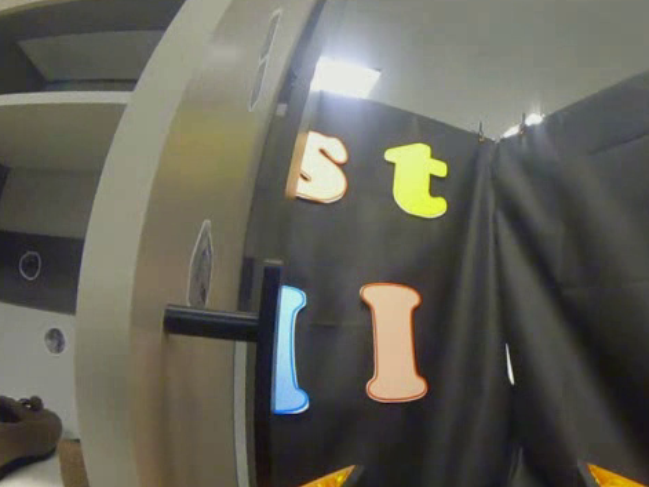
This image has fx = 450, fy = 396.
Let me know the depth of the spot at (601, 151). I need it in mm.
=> 914
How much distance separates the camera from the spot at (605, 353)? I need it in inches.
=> 30.2
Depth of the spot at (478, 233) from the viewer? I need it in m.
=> 1.245
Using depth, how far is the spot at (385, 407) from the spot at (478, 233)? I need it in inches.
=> 24.9
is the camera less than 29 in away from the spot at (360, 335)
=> No.
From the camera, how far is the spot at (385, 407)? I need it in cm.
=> 100.0
